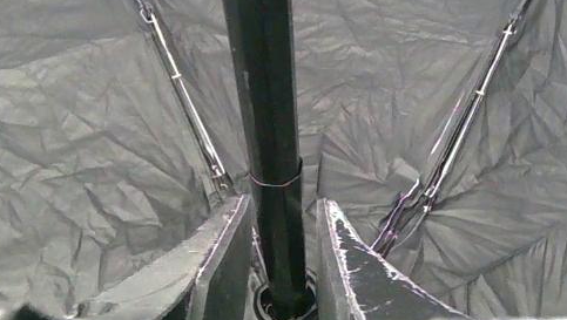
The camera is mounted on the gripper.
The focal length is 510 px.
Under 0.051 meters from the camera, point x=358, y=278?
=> No
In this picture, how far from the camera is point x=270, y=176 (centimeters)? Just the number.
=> 11.2
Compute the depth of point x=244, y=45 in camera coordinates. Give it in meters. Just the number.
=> 0.090
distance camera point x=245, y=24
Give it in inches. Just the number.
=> 3.4
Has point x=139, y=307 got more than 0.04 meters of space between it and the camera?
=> Yes
